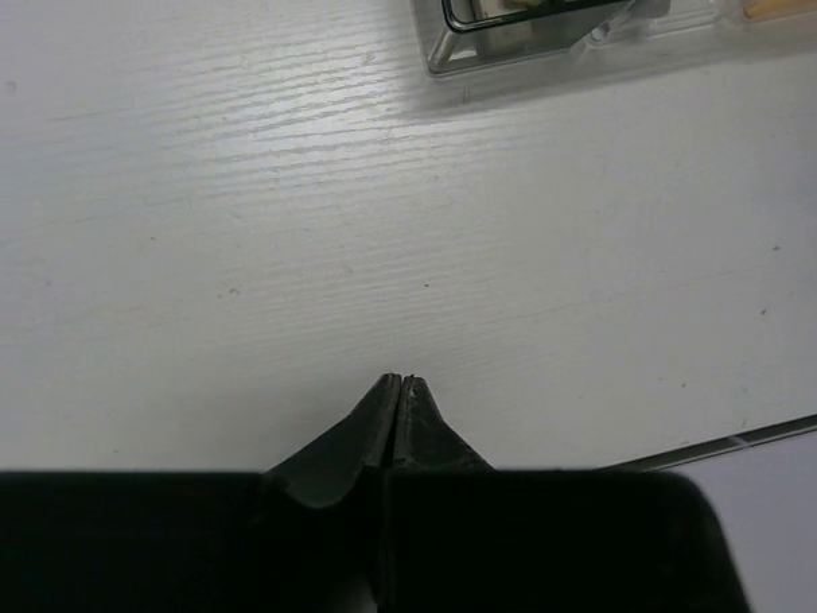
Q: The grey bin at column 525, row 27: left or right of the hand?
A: right
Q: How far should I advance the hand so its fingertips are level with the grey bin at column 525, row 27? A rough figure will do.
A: 5 in
